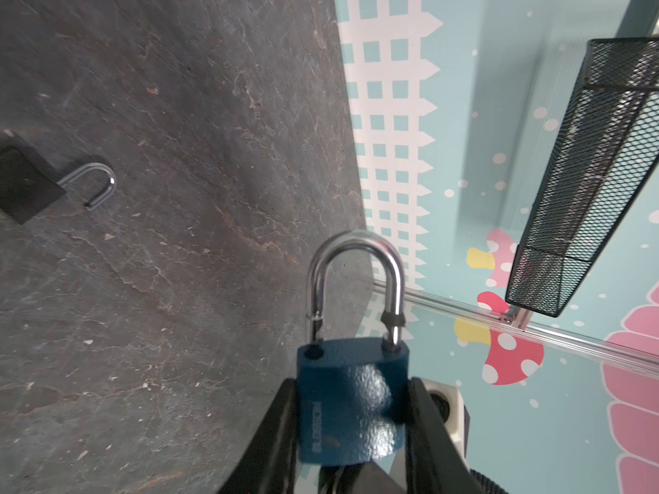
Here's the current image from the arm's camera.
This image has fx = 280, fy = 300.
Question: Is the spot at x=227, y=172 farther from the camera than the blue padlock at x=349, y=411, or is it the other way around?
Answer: spot at x=227, y=172

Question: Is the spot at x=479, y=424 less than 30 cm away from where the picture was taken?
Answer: No

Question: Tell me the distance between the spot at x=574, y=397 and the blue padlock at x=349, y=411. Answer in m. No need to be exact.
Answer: 0.87

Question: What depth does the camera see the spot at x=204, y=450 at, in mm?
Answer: 359

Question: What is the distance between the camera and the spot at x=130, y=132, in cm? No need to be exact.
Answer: 22

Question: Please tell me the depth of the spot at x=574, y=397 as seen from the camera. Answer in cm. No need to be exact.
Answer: 65

